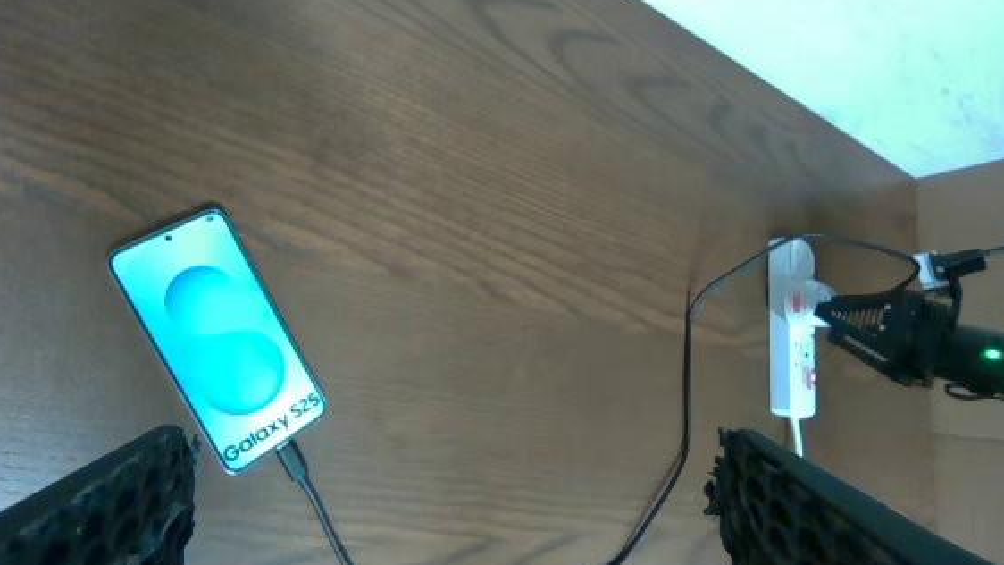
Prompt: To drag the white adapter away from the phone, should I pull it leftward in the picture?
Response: No.

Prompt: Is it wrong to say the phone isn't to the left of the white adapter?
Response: Yes.

